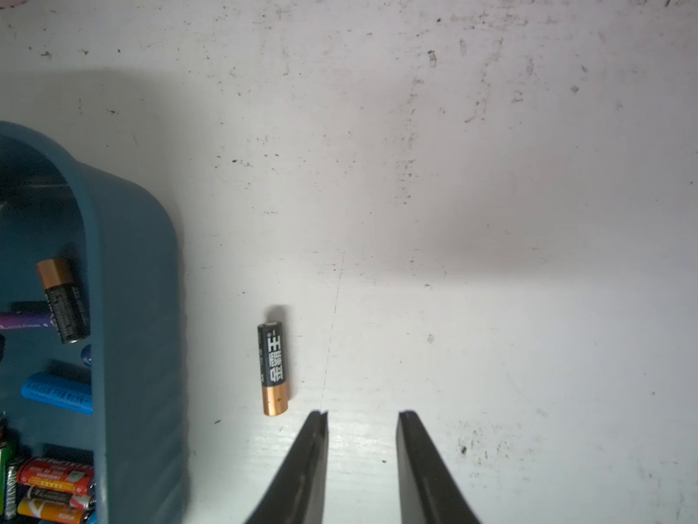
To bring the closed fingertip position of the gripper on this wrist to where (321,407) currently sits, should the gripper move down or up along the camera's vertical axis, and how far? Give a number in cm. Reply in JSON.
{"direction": "down", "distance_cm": 3.1}

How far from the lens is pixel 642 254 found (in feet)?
0.518

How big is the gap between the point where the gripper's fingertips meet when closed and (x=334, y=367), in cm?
8.2

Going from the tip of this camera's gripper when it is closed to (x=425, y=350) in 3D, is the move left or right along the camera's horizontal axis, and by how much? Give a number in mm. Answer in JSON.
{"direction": "right", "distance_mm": 42}

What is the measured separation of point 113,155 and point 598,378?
1.031 feet

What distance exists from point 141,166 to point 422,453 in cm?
21.1

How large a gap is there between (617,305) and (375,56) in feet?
0.623

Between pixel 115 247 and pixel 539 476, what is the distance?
0.794 feet

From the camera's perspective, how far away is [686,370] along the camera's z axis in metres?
0.157

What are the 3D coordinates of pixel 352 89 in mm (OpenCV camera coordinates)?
(3, -94, 172)

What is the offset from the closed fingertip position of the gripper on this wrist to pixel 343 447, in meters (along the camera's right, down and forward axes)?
(-0.006, 0.053, 0.081)

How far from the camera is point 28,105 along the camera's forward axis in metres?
0.193

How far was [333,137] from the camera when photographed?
0.173 meters

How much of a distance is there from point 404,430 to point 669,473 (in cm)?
18.8

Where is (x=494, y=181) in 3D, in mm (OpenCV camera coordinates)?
(83, -43, 165)

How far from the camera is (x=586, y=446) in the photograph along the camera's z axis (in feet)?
0.536

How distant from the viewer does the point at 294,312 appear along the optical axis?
0.178 metres

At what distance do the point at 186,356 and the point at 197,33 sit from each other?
0.185 metres

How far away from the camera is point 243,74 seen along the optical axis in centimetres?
17.8

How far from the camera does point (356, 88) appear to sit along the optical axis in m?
0.172

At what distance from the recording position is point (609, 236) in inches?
6.27

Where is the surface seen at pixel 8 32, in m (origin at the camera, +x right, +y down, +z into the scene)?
(-0.218, -0.137, 0.193)
